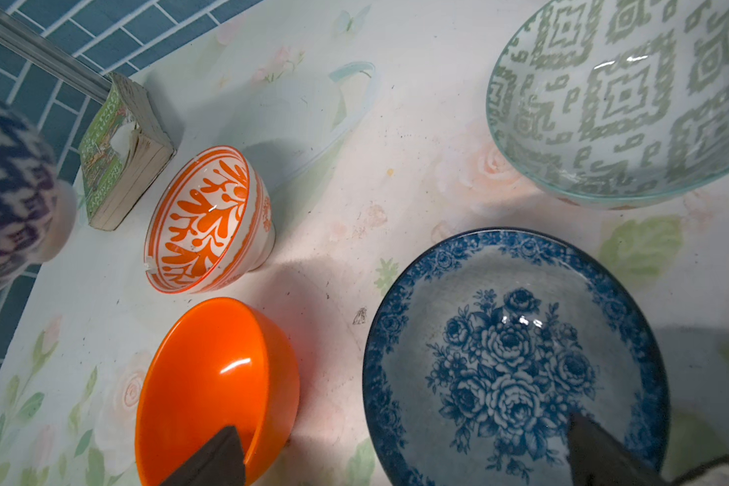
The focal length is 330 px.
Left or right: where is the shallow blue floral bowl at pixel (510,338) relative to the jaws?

Right.

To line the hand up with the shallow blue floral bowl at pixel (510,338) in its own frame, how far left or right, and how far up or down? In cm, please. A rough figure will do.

6 centimetres right / 3 centimetres down.

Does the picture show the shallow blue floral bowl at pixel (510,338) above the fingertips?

Yes.

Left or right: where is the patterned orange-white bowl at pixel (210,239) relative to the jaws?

Left.

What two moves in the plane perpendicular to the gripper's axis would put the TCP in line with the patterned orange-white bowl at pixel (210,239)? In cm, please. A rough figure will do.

16 centimetres left / 4 centimetres down.

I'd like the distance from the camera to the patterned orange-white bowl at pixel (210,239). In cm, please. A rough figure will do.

~29 centimetres.

